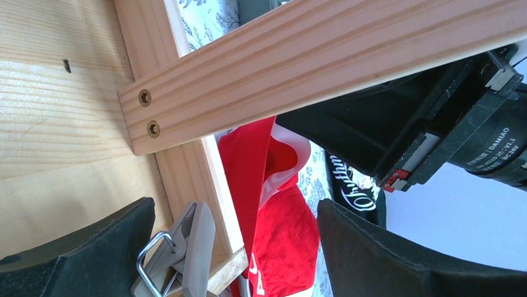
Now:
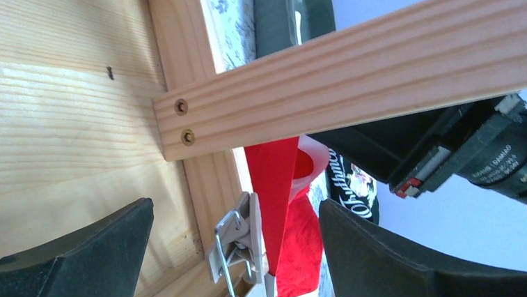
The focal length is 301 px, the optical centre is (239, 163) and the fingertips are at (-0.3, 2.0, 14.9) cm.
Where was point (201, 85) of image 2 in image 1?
[162, 73]
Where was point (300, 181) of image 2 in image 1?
[283, 174]
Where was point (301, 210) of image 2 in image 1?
[292, 205]
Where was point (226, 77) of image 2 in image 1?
[185, 62]
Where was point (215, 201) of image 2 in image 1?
[188, 195]
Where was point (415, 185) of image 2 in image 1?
[402, 178]
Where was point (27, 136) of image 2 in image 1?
out of view
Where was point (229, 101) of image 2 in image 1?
[189, 87]
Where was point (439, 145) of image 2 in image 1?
[426, 131]
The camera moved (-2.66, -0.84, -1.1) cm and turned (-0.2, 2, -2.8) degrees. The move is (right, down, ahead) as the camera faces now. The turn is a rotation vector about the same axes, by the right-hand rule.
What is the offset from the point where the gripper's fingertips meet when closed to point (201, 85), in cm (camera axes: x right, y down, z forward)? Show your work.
Same point in image 1: (162, 73)
Lens distortion: small
Corrected for the turn = (162, 73) rotated by (0.2, -2, 2.8) degrees = (155, 67)
Disparity in x = 155 - 201 = -46 px
Pixels from centre = 155 - 239 = -84 px
Depth = (focal length * move right - pixels from centre * move ahead) / disparity = (301 * (-2.66) - (-84) * (-1.1)) / (-46) = (-800.66 - 92.4) / (-46) = -893.06 / (-46) = 19.4 cm
Right of the camera = (x - centre x) * depth / focal length = (201 - 239) * 19.4 / 301 = -2.4 cm
Down from the camera = (y - centre y) * depth / focal length = (85 - 163) * 19.4 / 301 = -5.0 cm
Offset = (right, down, depth) - fingertips = (-2.4, -5.0, 19.4) - (-0.3, 2.0, 14.9) = (-2.1, -7.0, 4.5) cm
If I closed now, would that point be between the fingertips? no
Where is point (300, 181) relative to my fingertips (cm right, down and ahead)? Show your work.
Same point in image 1: (283, 174)
Lens distortion: small
Corrected for the turn = (283, 174) rotated by (0.2, -2, 2.8) degrees = (272, 175)
Disparity in x = 272 - 300 = -28 px
Pixels from centre = 272 - 239 = 33 px
Depth = (focal length * move right - pixels from centre * move ahead) / disparity = (301 * (-2.66) - 33 * (-1.1)) / (-28) = (-800.66 - (-36.3)) / (-28) = -764.36 / (-28) = 27.3 cm
Right of the camera = (x - centre x) * depth / focal length = (300 - 239) * 27.3 / 301 = 5.5 cm
Down from the camera = (y - centre y) * depth / focal length = (181 - 163) * 27.3 / 301 = 1.6 cm
Offset = (right, down, depth) - fingertips = (5.5, 1.6, 27.3) - (-0.3, 2.0, 14.9) = (5.8, -0.4, 12.4) cm
If I closed now, would that point be between the fingertips? no
